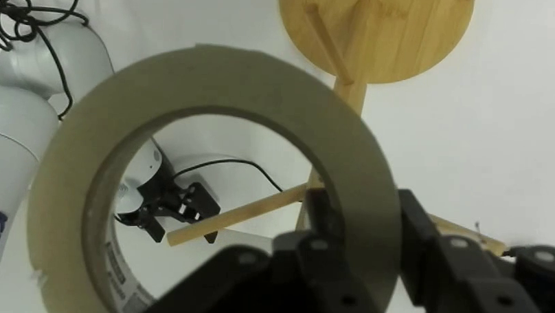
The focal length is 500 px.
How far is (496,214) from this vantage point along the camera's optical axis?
1.990 feet

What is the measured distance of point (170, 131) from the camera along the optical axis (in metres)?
0.656

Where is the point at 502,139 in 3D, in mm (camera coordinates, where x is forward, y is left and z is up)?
(521, -229, 17)

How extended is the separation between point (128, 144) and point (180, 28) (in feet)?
1.278

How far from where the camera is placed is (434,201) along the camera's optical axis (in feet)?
2.024

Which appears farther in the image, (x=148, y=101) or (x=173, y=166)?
(x=173, y=166)

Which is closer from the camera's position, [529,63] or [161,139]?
[529,63]

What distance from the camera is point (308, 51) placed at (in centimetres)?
46.8

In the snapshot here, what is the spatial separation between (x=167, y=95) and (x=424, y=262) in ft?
0.279

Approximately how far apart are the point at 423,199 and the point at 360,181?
495mm

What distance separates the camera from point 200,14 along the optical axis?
0.494 meters

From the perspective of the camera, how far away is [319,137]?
0.483 feet

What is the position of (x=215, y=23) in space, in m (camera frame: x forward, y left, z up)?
(0.497, 0.062, 0.132)

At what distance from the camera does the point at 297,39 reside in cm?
46.4

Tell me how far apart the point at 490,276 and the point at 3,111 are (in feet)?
1.618

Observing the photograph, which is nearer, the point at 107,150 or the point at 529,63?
the point at 107,150

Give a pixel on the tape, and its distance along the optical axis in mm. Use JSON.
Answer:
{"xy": [213, 77], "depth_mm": 144}

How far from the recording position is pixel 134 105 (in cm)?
14.6
